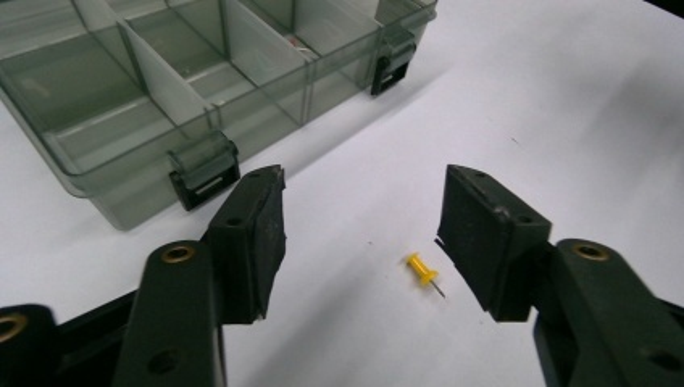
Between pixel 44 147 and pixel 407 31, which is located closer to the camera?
pixel 44 147

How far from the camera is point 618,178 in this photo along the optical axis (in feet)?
0.67

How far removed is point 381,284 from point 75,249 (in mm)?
121

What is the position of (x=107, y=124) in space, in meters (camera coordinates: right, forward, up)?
(-0.111, 0.164, 0.033)

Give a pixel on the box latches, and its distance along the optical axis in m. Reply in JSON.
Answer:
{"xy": [200, 170], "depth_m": 0.131}

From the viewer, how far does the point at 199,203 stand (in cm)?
14.6

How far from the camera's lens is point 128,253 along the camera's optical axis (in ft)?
0.44

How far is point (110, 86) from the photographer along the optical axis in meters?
0.16

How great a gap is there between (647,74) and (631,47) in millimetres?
36

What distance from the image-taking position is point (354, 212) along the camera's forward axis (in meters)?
0.16

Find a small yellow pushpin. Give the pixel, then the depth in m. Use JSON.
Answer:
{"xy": [423, 270], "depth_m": 0.146}

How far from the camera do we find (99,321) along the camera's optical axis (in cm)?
6.4

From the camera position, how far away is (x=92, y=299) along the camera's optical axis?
0.410 feet

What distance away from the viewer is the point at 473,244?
0.09 m

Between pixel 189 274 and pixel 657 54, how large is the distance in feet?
1.29

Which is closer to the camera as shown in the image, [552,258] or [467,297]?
[552,258]

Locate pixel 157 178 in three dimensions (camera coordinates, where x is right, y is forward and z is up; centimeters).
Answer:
(-6.7, 12.6, 0.6)

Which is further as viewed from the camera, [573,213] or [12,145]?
[573,213]
